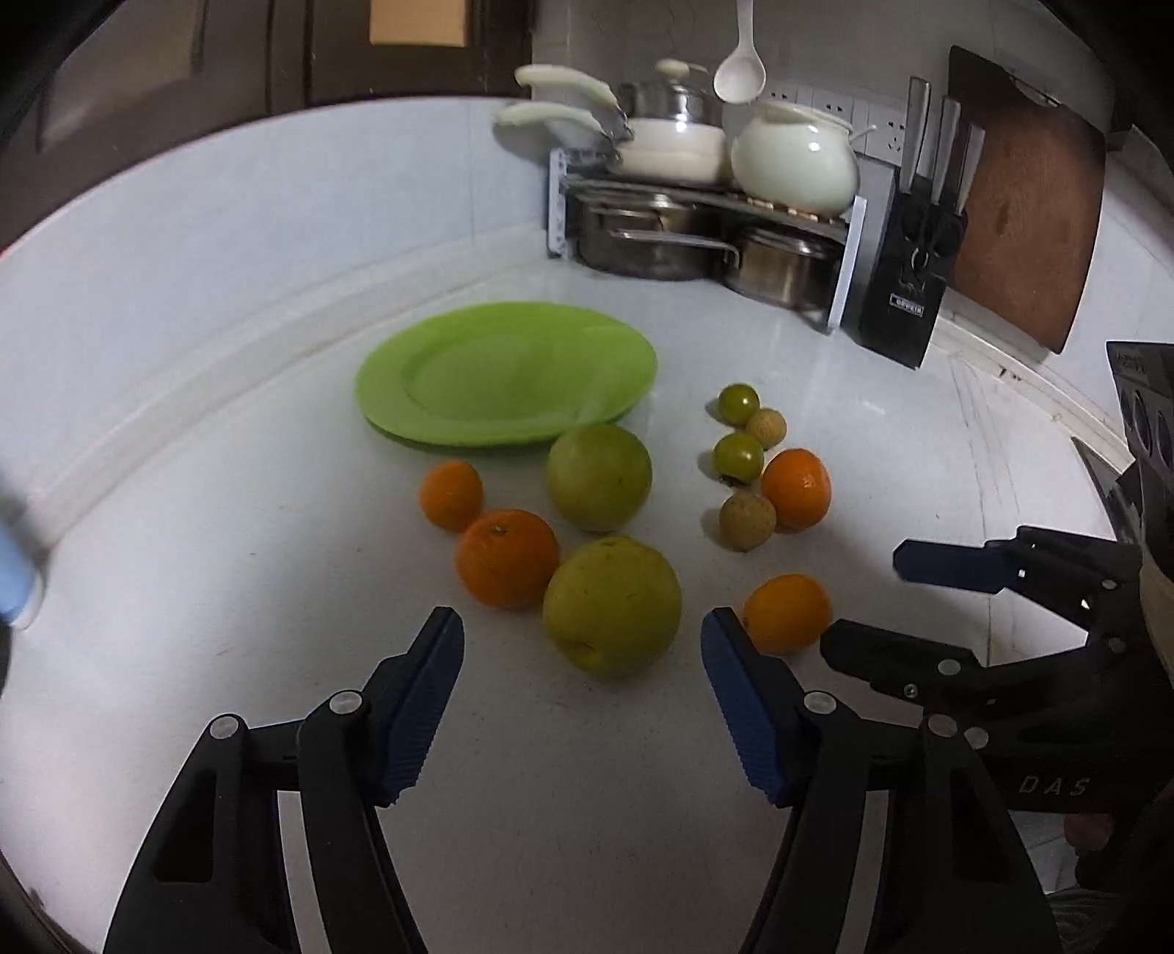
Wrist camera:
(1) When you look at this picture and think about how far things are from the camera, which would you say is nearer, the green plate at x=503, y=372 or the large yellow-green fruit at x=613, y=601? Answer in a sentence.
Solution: The nearer to the camera, of the green plate at x=503, y=372 and the large yellow-green fruit at x=613, y=601, is the large yellow-green fruit.
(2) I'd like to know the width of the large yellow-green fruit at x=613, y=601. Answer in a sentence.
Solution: Width-wise, the large yellow-green fruit at x=613, y=601 comes in at 4.8 centimeters.
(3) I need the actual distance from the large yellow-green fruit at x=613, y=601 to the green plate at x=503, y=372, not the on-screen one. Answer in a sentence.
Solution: The Euclidean distance from the large yellow-green fruit at x=613, y=601 to the green plate at x=503, y=372 measures 23.4 centimeters.
